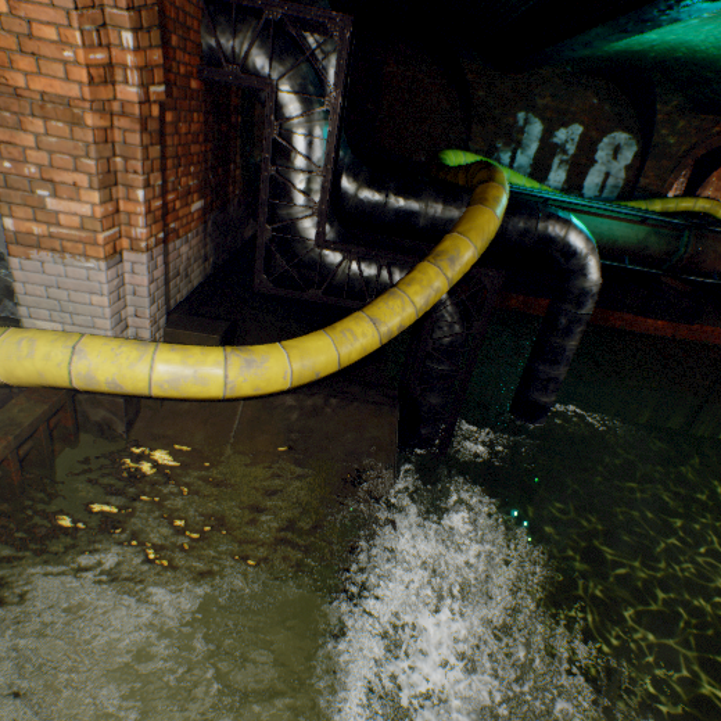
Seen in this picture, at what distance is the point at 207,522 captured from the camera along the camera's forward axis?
10.8 ft

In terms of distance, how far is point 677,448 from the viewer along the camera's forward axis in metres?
13.6

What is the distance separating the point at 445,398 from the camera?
19.2 feet

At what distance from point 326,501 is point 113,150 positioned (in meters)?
2.97

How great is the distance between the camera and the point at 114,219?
10.5 feet

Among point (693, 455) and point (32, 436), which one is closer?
point (32, 436)

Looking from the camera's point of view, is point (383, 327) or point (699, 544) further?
point (699, 544)

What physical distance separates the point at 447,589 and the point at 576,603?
289 centimetres

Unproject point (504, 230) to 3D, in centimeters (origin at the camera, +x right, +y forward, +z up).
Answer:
(189, 572, 171)

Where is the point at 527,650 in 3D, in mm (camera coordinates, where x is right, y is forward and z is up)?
(3053, 8170, -5274)

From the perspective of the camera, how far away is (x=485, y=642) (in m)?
8.12

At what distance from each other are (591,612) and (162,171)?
1076 cm

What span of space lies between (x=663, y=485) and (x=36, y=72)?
51.0ft

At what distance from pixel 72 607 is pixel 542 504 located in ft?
36.4

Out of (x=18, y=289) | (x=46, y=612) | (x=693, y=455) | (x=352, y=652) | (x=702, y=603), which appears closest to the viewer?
(x=46, y=612)

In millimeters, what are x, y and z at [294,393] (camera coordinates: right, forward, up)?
(-620, 4247, -302)

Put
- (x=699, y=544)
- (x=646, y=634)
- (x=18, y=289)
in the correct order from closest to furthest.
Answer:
(x=18, y=289) → (x=646, y=634) → (x=699, y=544)

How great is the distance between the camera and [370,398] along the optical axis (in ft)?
14.4

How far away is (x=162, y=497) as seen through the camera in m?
3.39

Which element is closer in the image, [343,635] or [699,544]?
[343,635]

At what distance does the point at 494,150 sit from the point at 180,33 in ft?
34.7

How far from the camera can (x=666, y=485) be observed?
1265 cm

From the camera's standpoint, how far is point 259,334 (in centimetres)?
534
